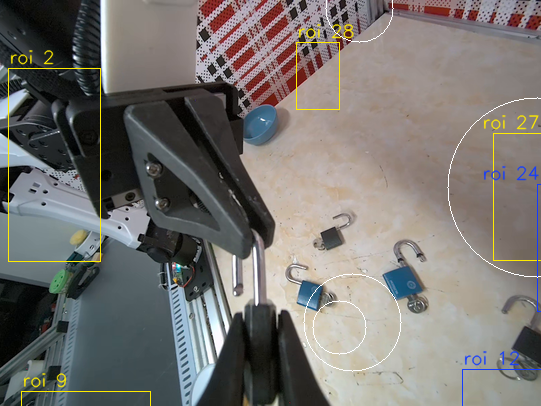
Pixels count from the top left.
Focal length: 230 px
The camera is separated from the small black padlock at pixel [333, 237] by 40.7 centimeters.
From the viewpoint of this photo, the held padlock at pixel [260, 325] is 8.2 centimeters away.
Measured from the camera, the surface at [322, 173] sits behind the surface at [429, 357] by 19.5 centimeters.
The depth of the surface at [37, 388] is 54.5 centimeters.
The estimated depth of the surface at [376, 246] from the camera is 38.2 centimeters.
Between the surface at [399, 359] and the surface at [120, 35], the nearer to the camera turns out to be the surface at [120, 35].
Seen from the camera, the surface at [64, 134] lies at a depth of 9.9 centimeters.
